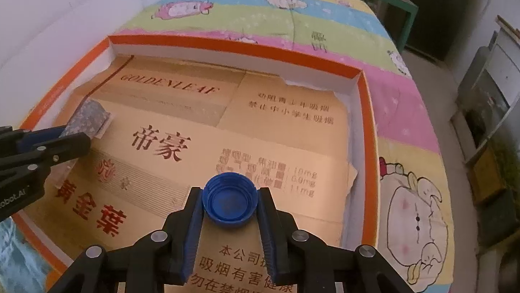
Test: the blue cap seen at (228,195) width greater than 1 centimetre?
yes
From the camera, how far is the blue cap seen at (228,195) in cm? Round it.
12 centimetres
